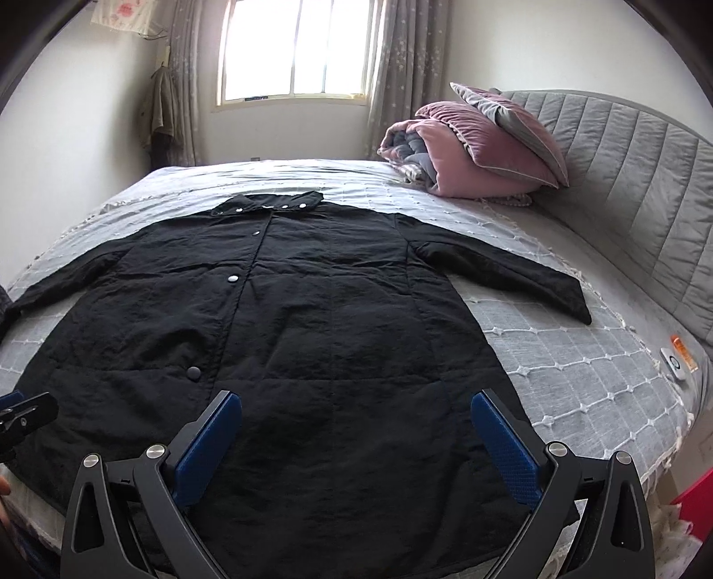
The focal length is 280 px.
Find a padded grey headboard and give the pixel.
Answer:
(646, 200)

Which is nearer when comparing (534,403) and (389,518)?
(389,518)

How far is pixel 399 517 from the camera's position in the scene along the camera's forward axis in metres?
0.139

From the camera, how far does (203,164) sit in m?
2.153

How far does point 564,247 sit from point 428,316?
67.1 cm

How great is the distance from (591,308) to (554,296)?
143 mm

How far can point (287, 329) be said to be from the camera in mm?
277

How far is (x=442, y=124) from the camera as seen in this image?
2.831ft

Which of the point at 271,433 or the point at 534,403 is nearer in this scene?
the point at 271,433

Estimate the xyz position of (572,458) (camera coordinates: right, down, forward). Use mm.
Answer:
(65, 44, 56)

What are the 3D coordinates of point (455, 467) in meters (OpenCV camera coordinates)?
(0.070, 0.112, 0.169)

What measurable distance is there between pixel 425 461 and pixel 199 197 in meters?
0.937

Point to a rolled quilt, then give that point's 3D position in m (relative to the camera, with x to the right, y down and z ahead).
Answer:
(444,159), at (0.298, -0.531, 0.812)

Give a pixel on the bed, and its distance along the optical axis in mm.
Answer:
(579,369), 288 mm

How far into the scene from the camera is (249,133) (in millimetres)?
2100

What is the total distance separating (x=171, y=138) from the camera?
1686 mm

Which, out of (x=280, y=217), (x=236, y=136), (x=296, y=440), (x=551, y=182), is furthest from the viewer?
(x=236, y=136)

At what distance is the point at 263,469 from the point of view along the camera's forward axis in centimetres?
15.9

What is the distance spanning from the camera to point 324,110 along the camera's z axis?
208.4 cm

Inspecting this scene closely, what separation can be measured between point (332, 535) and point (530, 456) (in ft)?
0.434
